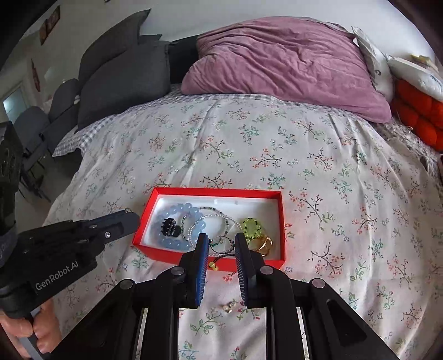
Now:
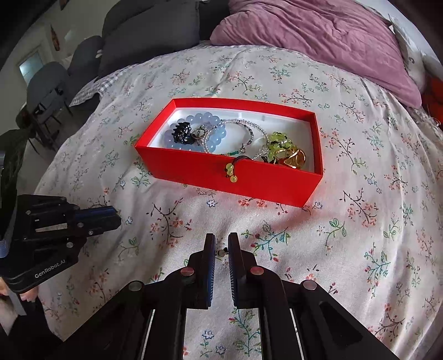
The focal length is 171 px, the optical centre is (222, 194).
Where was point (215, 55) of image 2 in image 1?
[187, 114]
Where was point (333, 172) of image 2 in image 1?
[301, 235]
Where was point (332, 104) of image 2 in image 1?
[300, 158]
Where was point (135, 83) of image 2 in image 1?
[114, 144]
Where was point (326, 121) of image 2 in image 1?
[295, 180]
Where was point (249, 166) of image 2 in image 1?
[228, 261]
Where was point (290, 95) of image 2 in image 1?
[260, 157]
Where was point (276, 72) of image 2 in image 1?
[246, 132]
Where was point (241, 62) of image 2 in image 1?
[212, 123]
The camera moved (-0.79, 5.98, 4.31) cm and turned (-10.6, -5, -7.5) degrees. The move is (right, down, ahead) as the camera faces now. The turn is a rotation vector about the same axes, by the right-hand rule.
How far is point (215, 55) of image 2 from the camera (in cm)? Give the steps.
Same point in image 1: (187, 114)
Lens distortion: too large to triangulate
Depth: about 32.7 cm
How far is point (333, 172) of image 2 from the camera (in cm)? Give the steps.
Same point in image 1: (301, 235)
Lens distortion: too large to triangulate
Depth: about 17.2 cm
